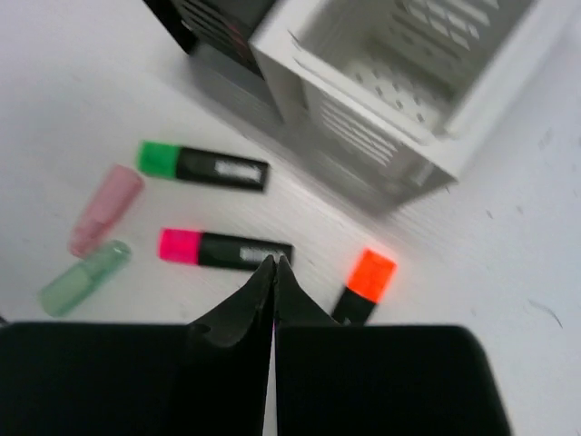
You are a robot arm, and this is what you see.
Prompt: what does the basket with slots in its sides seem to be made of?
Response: plastic

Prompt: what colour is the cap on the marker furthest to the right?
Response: bright orange

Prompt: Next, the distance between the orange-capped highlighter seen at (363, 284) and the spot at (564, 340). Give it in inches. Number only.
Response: 6.0

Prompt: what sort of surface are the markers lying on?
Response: they're lying on a plain, whitish flat surface.

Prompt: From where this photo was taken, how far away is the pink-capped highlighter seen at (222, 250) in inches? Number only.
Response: 10.7

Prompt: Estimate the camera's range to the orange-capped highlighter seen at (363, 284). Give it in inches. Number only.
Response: 10.3

